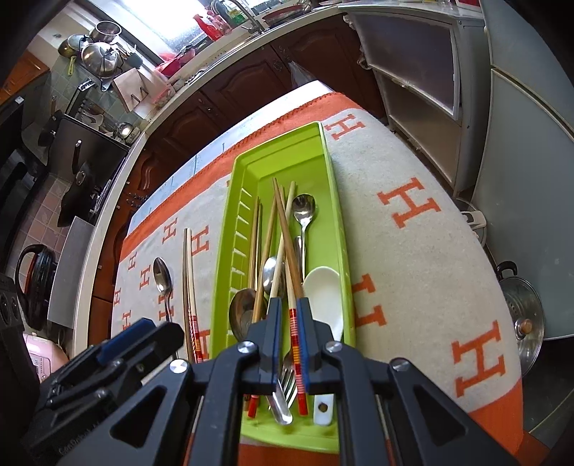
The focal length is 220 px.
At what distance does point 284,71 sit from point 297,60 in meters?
0.083

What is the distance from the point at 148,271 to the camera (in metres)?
0.367

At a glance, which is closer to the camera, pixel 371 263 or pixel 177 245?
pixel 371 263

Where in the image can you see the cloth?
(413,214)

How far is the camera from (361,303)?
166 millimetres

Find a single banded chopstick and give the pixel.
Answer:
(295, 323)

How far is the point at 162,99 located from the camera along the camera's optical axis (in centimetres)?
91.6

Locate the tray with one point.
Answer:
[323, 161]

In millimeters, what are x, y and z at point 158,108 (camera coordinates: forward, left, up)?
(964, 785, 848)

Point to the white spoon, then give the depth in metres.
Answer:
(323, 286), 0.175 metres

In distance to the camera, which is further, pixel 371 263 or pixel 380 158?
pixel 380 158

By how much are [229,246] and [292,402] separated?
15.7cm

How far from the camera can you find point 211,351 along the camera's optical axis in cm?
16.2

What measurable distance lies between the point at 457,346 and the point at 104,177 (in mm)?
1354

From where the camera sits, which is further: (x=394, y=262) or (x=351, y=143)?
(x=351, y=143)

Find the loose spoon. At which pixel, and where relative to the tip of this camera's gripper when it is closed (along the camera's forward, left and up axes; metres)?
[162, 276], offset (0.172, 0.196, -0.009)

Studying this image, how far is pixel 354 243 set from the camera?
0.190 m

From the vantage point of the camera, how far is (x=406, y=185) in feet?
0.605

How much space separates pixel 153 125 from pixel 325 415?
1.182 metres

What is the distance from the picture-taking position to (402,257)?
0.536 ft

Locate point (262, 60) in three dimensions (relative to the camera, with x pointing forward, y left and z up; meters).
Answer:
(0.670, 0.107, 0.791)

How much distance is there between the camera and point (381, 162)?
8.23 inches

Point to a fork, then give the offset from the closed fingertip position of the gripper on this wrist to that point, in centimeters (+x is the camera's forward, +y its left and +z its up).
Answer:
(287, 376), offset (3.1, 0.2, -7.1)
